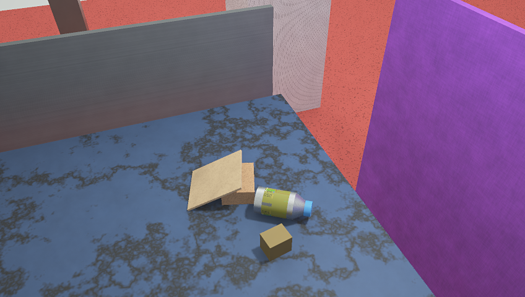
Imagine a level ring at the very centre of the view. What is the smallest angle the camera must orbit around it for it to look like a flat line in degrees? 40
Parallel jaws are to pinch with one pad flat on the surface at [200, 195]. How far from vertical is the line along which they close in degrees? 28
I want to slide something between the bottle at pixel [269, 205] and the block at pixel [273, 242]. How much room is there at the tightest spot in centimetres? 3
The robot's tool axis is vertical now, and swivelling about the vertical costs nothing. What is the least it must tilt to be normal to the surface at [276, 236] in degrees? 0
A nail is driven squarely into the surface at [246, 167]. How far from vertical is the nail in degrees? 0
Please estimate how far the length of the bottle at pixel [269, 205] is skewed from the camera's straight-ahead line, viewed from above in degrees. 76
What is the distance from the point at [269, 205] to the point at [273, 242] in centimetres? 9
